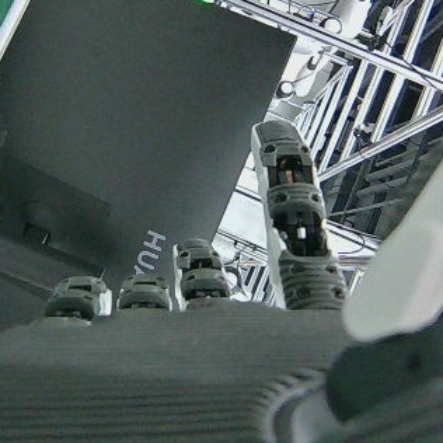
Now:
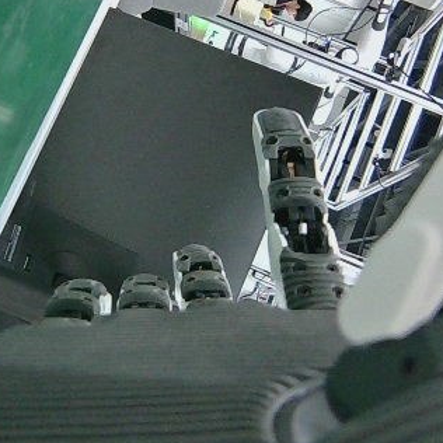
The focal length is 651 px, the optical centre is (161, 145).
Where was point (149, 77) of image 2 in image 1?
[122, 25]
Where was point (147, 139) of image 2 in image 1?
[121, 88]
